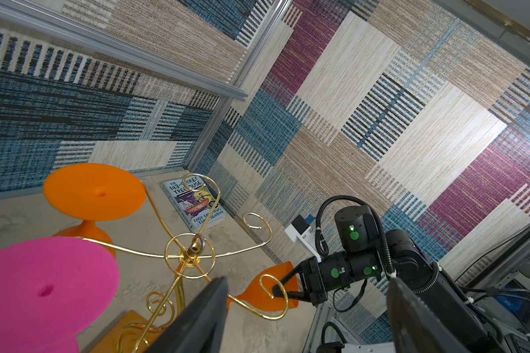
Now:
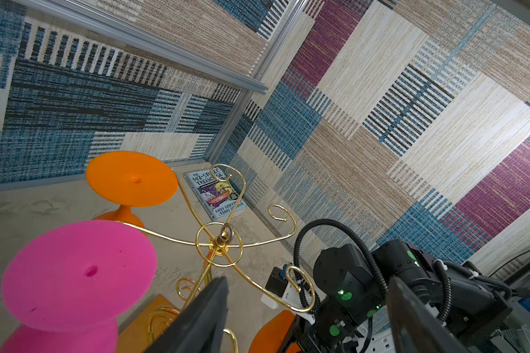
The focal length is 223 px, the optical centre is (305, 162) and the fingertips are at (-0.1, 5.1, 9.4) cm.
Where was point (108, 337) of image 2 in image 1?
out of view
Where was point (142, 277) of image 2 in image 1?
[103, 295]
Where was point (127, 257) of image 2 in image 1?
[87, 274]
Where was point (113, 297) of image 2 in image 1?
[70, 317]
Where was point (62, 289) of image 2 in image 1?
[13, 311]
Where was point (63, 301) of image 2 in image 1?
[13, 323]
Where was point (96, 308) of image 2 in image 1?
[50, 329]
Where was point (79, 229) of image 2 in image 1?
[34, 247]
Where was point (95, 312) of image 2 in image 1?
[49, 333]
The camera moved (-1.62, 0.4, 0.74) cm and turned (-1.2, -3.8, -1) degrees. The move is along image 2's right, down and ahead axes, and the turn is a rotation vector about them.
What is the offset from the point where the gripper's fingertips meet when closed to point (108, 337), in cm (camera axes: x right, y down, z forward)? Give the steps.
Match in image 1: out of view, so can't triangulate
Depth by eye ≈ 19.4 cm
Right of the camera ≈ -17.2 cm
Down from the camera ≈ 14.3 cm
From the fingertips = (right, down, depth) − fingertips = (-17.2, 14.3, 19.4) − (-0.1, 5.1, 9.4) = (-17.1, 9.2, 10.0) cm
Between the fingers? no
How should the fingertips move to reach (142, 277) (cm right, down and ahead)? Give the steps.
Match in image 1: (103, 295)
Lens distortion: small
Without the rotation = (103, 295) rotated by (1.2, 3.8, 1) degrees = (128, 279)
Shift in x = 128 − 142 = -14 px
Pixels from centre = 128 − 305 = -177 px
Depth = (focal length × move right − pixels from centre × move ahead) / shift = (223 × (-1.62) − (-177) × 0.74) / (-14) = (-361.26 − (-130.98)) / (-14) = -230.28 / (-14) = 16.4 cm
Right of the camera ≈ -12.0 cm
Down from the camera ≈ 8.0 cm
From the fingertips = (right, down, depth) − fingertips = (-12.0, 8.0, 16.4) − (-0.1, 5.1, 9.4) = (-11.9, 2.9, 7.0) cm
Between the fingers? no
